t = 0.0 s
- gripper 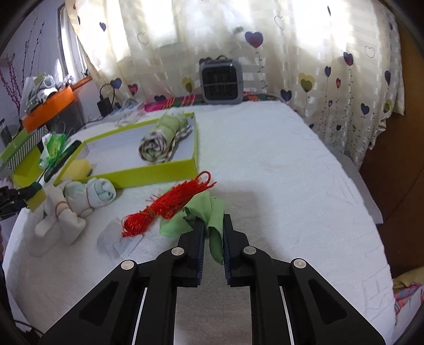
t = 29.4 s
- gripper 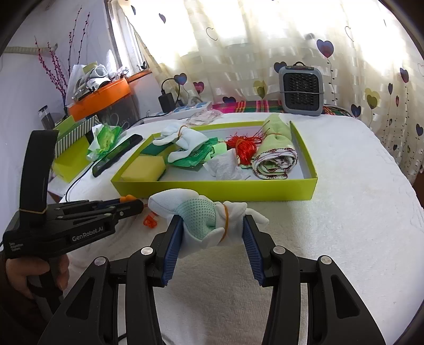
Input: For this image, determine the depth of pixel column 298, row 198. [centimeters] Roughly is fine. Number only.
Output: 16
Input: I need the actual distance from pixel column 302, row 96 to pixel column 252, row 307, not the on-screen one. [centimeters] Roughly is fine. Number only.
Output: 43
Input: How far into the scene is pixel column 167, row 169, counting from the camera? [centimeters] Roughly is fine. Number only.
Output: 26
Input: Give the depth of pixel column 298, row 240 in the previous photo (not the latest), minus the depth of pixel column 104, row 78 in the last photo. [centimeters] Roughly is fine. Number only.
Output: -32
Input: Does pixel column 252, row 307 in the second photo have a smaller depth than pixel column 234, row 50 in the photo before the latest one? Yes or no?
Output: Yes.
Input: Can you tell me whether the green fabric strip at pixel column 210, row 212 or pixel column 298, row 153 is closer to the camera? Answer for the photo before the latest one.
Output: green fabric strip at pixel column 210, row 212
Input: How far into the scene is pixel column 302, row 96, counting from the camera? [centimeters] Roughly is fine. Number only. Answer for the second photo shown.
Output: 32
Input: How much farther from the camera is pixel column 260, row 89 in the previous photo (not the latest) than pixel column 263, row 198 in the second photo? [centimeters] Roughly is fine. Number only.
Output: 35
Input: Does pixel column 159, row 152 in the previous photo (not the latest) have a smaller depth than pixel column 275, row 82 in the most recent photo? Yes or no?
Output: Yes.
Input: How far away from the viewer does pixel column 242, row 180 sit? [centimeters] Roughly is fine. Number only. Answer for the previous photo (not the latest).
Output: 20
